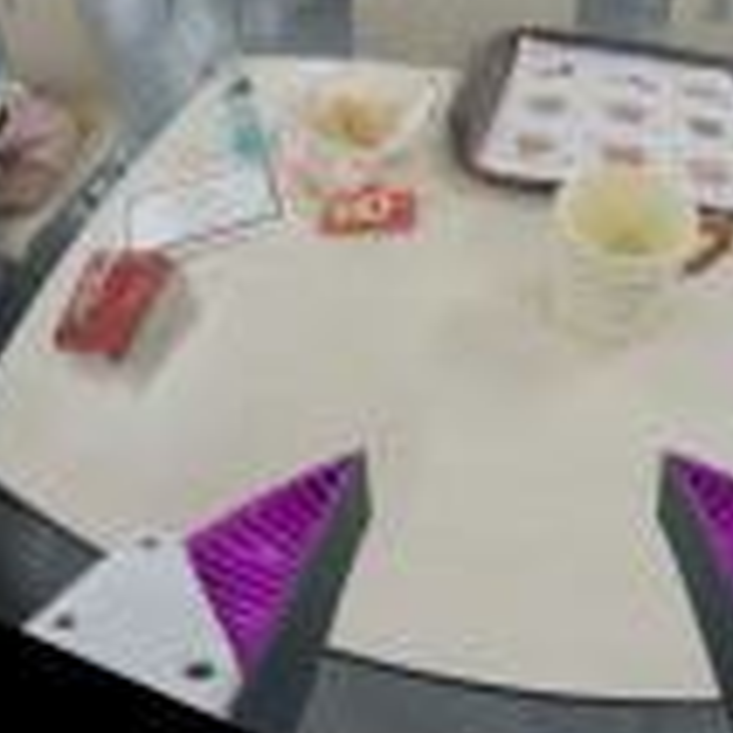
> Where along the depth axis is the point at column 667, row 411, counting from the camera?
Approx. 0.377 m.
> Quick one: depth of the grey tray at pixel column 653, row 134?
Approx. 0.518 m.
> From the camera, how far is the pale table at pixel column 473, row 439?
Approx. 0.394 m.
> Of the two, the red packet at pixel column 121, row 300 and the point at column 121, row 24, which one is farther back?
The point at column 121, row 24.
> Tell me which of the yellowish cup at pixel column 625, row 238 and the white sheet at pixel column 203, row 190 is more distant from the lens.
The white sheet.
> Tell me the distance from the camera to the point at column 51, row 487.
Approx. 0.413 m.
